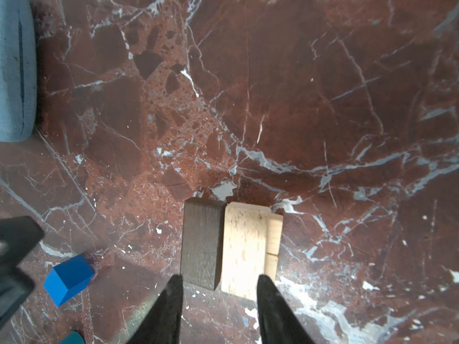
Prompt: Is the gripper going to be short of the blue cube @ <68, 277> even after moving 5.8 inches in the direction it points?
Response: No

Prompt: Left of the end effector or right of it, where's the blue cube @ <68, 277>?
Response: Left

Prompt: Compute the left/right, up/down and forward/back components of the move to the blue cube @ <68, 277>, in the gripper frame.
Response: Left 6.2 inches, down 3.9 inches and forward 3.1 inches

